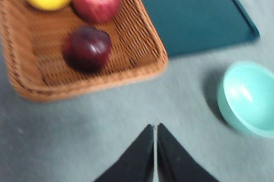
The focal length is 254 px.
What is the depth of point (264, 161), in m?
0.40
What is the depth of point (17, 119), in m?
0.31
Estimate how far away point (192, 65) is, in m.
0.45
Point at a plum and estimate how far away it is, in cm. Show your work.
Position in the image: (87, 48)
Endpoints: (64, 42), (109, 56)
Span in the image = √((109 - 64)² + (56 - 42)²) = 47 px
Physical span ≈ 5.9 cm
Depth = focal length · physical span / span in the image = 254 · 5.9 / 47 = 31.9 cm
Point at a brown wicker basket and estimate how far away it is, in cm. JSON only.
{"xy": [22, 36], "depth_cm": 32.9}
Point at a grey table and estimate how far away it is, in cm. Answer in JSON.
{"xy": [84, 143], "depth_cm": 32.5}
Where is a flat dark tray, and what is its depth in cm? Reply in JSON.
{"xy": [196, 18], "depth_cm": 51.2}
